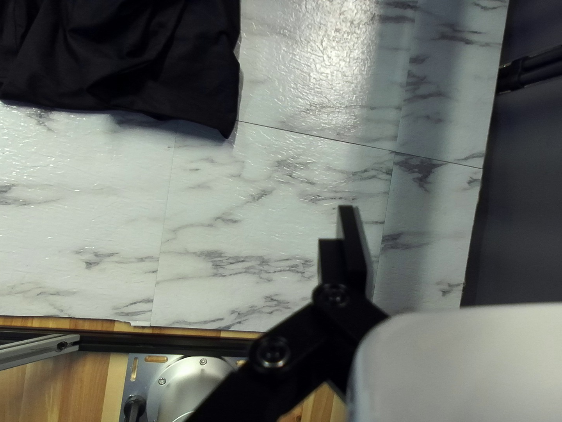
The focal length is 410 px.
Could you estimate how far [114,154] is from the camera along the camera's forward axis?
508 millimetres

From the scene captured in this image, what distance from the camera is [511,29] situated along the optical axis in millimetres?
636

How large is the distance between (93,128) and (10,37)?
0.123 meters

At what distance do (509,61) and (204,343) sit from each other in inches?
24.61

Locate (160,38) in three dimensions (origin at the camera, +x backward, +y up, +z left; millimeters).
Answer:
(-492, 203, 142)

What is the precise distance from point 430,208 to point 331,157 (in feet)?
0.584

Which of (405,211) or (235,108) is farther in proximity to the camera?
(405,211)

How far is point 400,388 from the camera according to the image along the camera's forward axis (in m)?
0.066

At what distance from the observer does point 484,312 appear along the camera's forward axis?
0.078m

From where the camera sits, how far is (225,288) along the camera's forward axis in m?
0.550

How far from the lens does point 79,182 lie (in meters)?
0.500

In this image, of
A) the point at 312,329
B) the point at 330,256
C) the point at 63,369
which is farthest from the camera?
the point at 63,369

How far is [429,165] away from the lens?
61.0cm

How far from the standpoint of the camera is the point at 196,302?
1.781 feet

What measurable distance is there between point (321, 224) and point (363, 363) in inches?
19.87

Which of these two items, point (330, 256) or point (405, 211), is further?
point (405, 211)

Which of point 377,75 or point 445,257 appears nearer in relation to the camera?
point 377,75

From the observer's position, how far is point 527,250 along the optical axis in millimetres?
572

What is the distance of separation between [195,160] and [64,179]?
152 millimetres

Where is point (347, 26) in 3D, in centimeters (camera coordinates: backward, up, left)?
(-56.5, 25.4, -9.2)

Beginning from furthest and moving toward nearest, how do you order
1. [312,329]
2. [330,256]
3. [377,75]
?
[377,75] → [330,256] → [312,329]

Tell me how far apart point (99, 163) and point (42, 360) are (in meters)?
0.250

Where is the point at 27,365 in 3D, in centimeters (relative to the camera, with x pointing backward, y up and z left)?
(-50.8, -18.7, 30.5)
